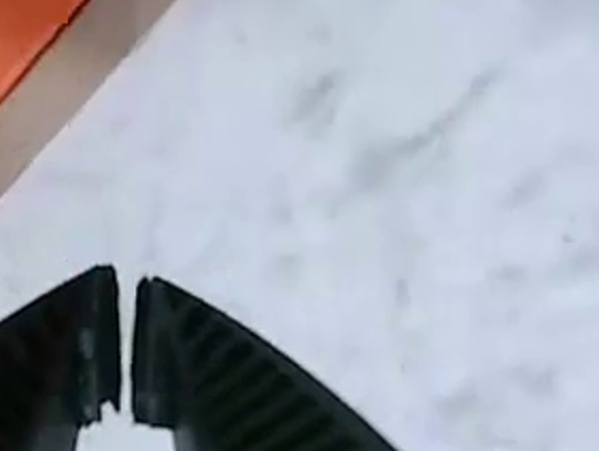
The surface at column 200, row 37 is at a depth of 5.9 inches.
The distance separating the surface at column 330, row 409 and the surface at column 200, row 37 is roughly 2.6 inches.
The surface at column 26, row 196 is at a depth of 6.3 inches.
